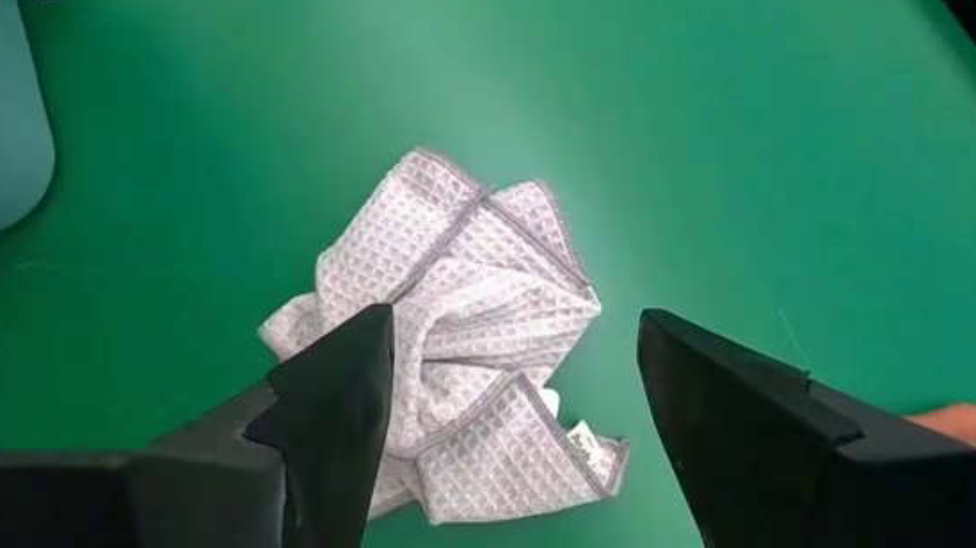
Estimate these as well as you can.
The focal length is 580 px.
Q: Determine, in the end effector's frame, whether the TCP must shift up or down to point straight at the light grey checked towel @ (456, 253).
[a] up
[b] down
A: [b]
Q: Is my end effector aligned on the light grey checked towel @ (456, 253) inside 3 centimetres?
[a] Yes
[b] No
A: [b]
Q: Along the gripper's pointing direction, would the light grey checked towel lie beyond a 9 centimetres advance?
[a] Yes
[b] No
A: [a]
